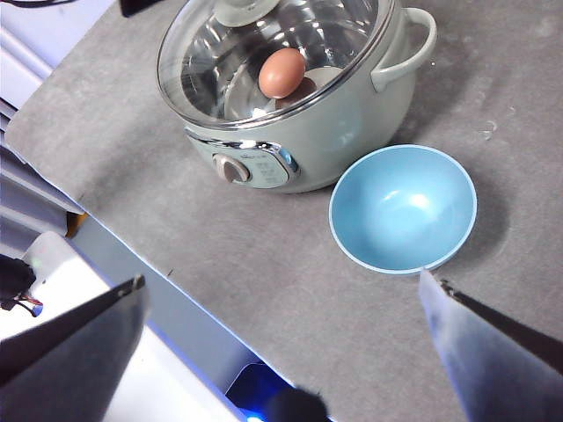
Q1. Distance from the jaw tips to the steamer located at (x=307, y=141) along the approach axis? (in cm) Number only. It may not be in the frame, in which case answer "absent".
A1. 22.9

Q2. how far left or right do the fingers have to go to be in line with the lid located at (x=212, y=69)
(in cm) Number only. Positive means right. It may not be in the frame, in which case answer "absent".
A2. -8.6

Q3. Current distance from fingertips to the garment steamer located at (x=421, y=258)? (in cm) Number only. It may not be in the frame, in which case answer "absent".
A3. absent

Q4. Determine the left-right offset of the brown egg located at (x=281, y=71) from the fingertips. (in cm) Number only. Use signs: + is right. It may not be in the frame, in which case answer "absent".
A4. -0.6

